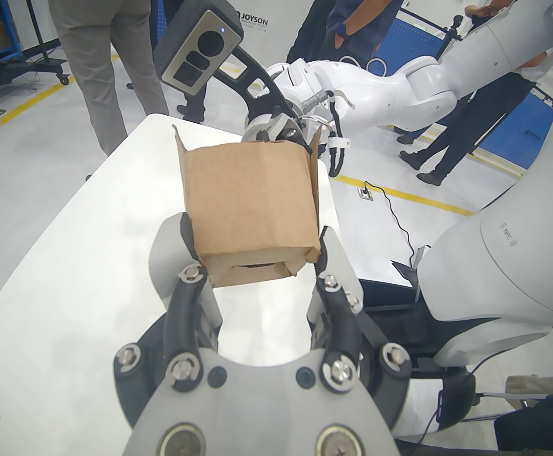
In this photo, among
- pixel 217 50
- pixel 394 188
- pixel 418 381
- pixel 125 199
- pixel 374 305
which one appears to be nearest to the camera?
pixel 217 50

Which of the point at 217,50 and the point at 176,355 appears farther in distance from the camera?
the point at 217,50

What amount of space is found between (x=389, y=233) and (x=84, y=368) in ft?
5.638

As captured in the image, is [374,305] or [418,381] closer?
[418,381]

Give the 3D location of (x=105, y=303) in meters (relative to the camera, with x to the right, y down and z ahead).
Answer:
(-0.240, 0.108, 0.302)

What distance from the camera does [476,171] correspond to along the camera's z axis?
2665 mm

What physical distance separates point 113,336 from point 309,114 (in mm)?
385

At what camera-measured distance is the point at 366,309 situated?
2.490 feet

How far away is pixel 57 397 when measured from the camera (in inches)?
8.72

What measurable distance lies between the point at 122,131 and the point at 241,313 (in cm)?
105.0

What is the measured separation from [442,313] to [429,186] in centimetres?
227.0

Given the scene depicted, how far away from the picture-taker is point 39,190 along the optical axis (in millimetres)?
1038

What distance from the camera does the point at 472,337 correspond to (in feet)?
1.242

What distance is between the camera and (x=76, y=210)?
14.76 inches

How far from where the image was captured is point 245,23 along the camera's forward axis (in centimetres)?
217.3

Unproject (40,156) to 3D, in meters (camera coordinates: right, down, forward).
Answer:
(-1.391, -0.468, 1.174)

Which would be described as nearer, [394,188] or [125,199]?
[125,199]

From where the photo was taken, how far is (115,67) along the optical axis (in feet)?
6.904

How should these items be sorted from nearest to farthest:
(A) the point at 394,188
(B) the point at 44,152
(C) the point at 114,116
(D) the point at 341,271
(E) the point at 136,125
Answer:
1. (D) the point at 341,271
2. (C) the point at 114,116
3. (B) the point at 44,152
4. (E) the point at 136,125
5. (A) the point at 394,188

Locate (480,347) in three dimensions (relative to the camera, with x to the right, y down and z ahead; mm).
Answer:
(431, 231, 372)

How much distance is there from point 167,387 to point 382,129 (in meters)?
3.469

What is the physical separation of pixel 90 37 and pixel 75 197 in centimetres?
71.2

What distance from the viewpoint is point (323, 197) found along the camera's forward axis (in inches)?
23.84
